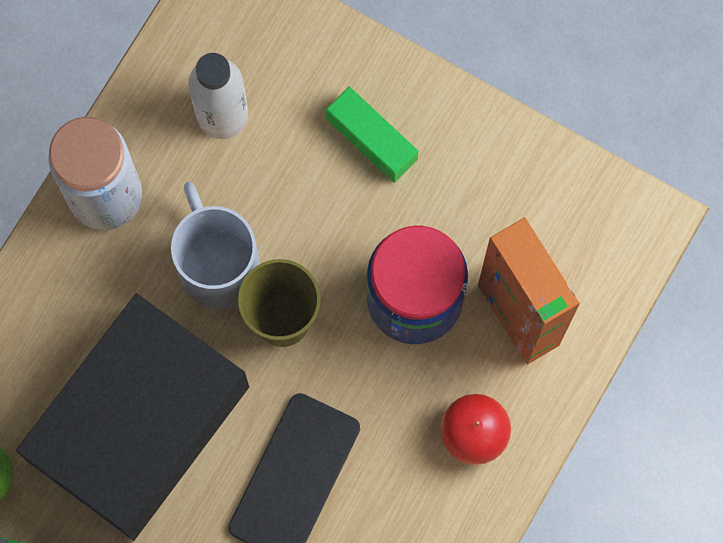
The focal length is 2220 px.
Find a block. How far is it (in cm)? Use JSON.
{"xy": [371, 134], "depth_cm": 204.5}
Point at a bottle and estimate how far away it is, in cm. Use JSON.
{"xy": [218, 96], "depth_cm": 197.3}
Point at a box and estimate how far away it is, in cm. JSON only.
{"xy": [526, 290], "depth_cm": 185.1}
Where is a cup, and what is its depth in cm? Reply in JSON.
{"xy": [279, 301], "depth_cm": 204.3}
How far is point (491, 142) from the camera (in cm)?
208.0
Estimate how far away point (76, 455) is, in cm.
193.1
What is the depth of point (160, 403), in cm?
194.1
